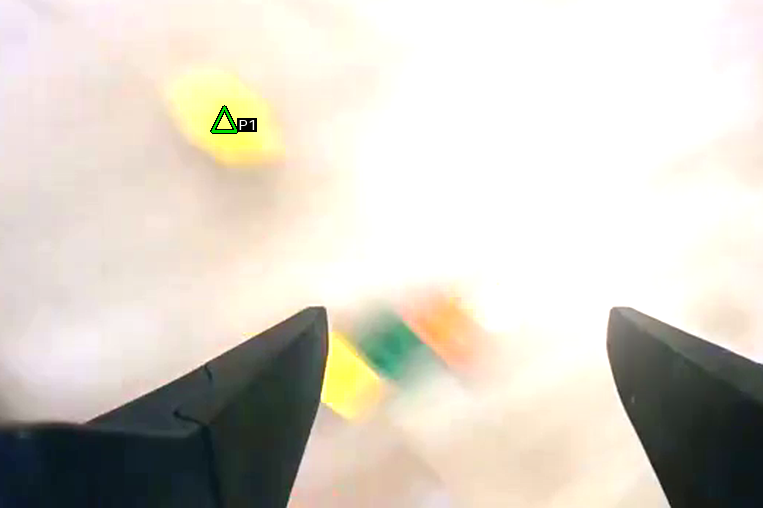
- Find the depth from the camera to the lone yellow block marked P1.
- Looks like 25 cm.
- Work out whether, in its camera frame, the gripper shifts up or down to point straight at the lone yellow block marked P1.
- Direction: up.
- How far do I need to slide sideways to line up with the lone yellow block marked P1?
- It's 12 cm left.
